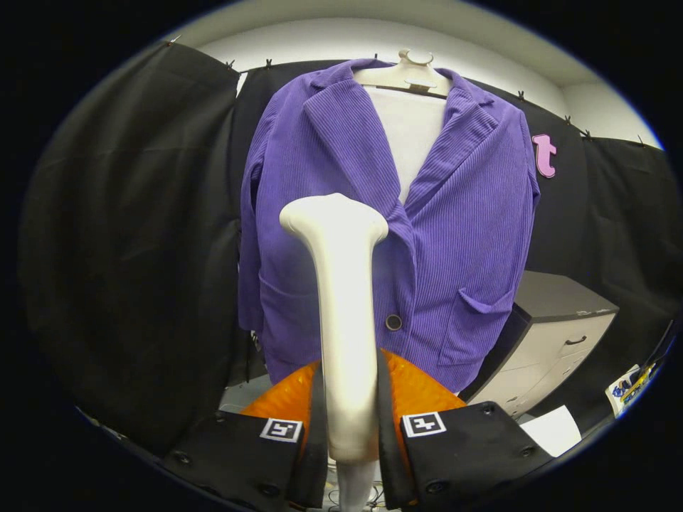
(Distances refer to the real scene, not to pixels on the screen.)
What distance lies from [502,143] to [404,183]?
187mm

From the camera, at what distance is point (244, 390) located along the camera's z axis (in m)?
1.194

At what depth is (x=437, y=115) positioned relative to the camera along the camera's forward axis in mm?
253

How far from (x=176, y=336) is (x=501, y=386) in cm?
117.6

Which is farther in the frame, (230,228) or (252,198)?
(230,228)

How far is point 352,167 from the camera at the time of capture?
25.3 centimetres

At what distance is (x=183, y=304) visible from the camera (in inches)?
32.08

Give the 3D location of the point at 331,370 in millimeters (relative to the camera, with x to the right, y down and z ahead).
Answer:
(-6, 67, 106)

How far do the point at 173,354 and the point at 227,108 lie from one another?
1.323m

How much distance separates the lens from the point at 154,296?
2.167 ft

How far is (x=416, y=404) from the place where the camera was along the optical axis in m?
0.074

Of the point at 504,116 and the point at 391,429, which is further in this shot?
the point at 504,116

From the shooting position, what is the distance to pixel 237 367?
1.165 meters

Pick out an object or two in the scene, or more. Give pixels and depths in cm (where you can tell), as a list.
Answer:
- white garment steamer [339, 284]: 13.1 cm
- purple corduroy jacket [453, 235]: 27.0 cm
- low cabinet [553, 334]
- dark button [393, 322]: 29.2 cm
- white hanger [414, 71]

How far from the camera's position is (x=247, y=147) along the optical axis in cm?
92.0

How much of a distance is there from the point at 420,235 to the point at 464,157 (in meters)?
0.141

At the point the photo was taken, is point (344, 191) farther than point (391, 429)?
Yes

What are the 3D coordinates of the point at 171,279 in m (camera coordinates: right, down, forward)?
(-0.680, 0.099, 0.743)
